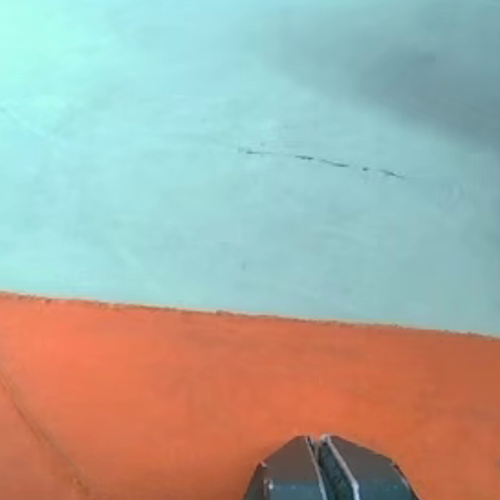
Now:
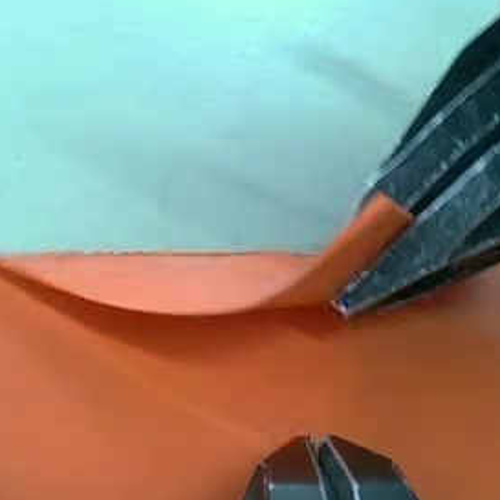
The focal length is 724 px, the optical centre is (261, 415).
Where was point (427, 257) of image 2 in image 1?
moved
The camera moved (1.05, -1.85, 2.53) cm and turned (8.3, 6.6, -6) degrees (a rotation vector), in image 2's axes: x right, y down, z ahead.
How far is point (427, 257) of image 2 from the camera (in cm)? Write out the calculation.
In image 1: it moved, so can't triangulate
Depth ≈ 10.7 cm
